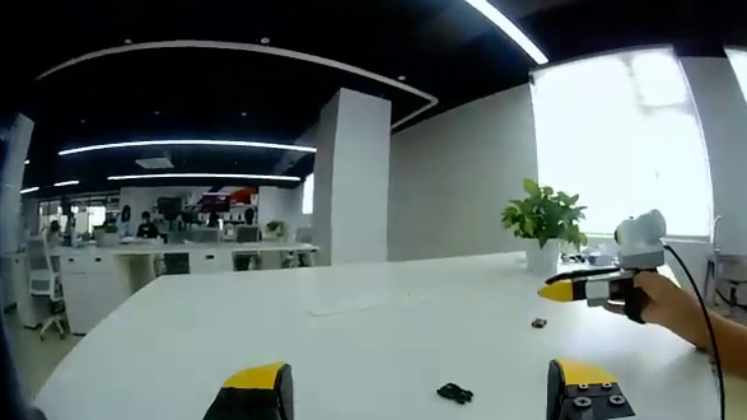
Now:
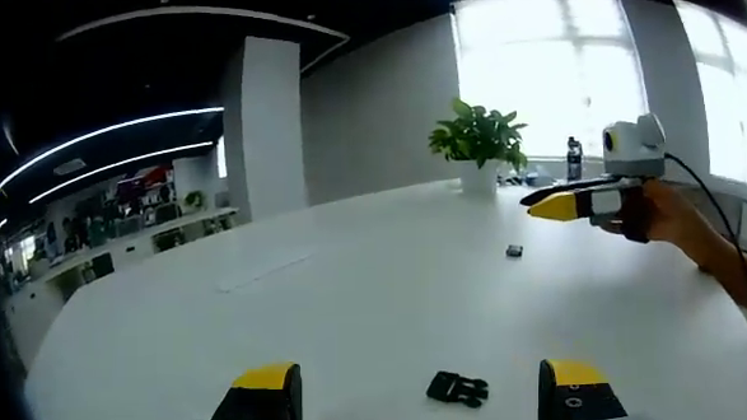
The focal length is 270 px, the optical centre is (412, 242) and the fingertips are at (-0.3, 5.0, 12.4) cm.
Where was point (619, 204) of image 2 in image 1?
[607, 292]
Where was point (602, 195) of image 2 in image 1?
[594, 284]
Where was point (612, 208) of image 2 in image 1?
[602, 295]
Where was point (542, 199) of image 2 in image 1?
[551, 283]
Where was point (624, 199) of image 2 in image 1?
[614, 288]
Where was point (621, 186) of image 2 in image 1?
[613, 277]
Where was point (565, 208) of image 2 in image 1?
[564, 292]
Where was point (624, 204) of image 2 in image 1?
[614, 292]
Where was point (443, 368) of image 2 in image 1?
[452, 382]
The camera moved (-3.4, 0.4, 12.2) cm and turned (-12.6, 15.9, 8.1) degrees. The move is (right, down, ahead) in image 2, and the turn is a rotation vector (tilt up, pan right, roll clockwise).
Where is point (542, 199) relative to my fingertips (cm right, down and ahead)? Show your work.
In image 1: (551, 283)
Lens distortion: too large to triangulate
Depth ≈ 25.5 cm
Right of the camera ≈ 13.5 cm
Down from the camera ≈ -4.5 cm
Offset = (right, down, depth) − fingertips = (13.5, -4.5, 25.5) − (-0.3, 5.0, 12.4) = (13.8, -9.5, 13.1) cm
Is that point where the fingertips would close? no
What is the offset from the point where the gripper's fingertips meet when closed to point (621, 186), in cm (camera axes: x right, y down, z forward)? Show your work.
In image 1: (613, 277)
Lens distortion: significant, but it mostly cancels in the depth
Without the rotation = (613, 277) rotated by (12.6, -15.9, -8.1) degrees = (514, 197)
Shift in x = 514 − 621 = -107 px
Pixels from centre = 514 − 412 = 102 px
Depth = (focal length × move right − pixels from centre × move ahead) ÷ shift = (270 × (-3.4) − 102 × 12.2) ÷ (-107) = (-918 − 1244.4) ÷ (-107) = -2162.4 ÷ (-107) = 20.2 cm
Right of the camera ≈ 20.5 cm
Down from the camera ≈ -5.5 cm
Offset = (right, down, depth) − fingertips = (20.5, -5.5, 20.2) − (-0.3, 5.0, 12.4) = (20.8, -10.5, 7.8) cm
Is that point where the fingertips would close? no
